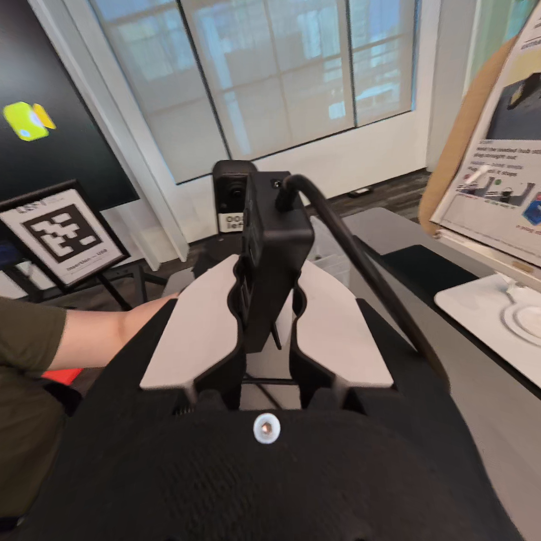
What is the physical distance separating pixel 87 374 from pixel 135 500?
2035mm

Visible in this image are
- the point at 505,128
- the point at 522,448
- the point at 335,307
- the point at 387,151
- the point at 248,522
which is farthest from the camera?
the point at 387,151

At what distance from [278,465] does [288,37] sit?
3.220 m

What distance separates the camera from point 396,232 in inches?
24.36

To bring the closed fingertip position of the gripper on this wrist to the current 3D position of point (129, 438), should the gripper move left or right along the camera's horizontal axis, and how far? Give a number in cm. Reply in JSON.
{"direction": "left", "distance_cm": 3.1}

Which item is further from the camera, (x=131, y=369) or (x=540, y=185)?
(x=540, y=185)

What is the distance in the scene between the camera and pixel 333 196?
3026 mm

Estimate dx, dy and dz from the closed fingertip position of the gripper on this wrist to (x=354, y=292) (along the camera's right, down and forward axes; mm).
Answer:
(177, 52, 331)

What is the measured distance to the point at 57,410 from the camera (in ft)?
1.250

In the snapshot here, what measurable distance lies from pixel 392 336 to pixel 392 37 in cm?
358.5

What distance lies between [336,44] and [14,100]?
2742 millimetres

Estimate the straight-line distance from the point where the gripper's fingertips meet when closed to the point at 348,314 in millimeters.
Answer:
71

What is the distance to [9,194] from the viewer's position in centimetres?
115.9

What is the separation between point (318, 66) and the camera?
2393 mm

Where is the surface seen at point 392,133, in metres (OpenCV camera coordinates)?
(1.479, -1.668, 2.762)

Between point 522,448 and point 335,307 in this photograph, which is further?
point 522,448

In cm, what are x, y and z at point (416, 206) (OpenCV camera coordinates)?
(147.9, -64.7, 230.3)

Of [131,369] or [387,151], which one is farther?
[387,151]

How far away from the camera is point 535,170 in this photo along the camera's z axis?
0.235 m

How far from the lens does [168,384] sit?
63mm

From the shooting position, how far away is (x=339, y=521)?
0.126ft

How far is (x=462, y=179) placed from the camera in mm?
308

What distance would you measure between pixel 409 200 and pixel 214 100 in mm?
2329

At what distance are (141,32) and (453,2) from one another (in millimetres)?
2918

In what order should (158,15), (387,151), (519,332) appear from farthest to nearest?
1. (387,151)
2. (158,15)
3. (519,332)

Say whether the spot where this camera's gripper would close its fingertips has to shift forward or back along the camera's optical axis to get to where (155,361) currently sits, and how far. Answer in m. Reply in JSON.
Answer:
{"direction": "back", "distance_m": 0.076}

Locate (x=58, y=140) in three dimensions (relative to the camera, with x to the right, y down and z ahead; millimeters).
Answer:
(-1028, -632, 1100)
